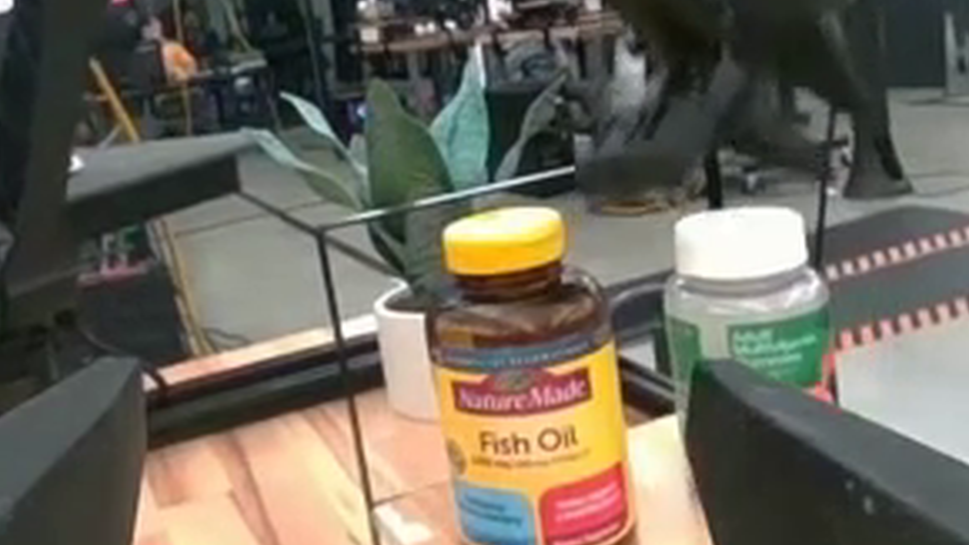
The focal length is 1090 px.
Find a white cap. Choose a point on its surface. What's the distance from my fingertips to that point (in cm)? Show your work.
Where the fingertips would meet: pixel (434, 400), depth ≈ 10.9 cm
White cap: pixel (740, 242), depth ≈ 44.2 cm
Ahead = object depth − fingertip depth = 44.2 − 10.9 = 33.3 cm
Right of the fingertips ≈ 15.7 cm
Down from the fingertips ≈ -0.7 cm
Straight-line distance = √(ahead² + right² + down²) = √(33.3² + 15.7² + (-0.7)²) = 36.8 cm
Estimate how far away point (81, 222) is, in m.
1.11
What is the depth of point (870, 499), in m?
0.08
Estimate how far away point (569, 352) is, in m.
0.40
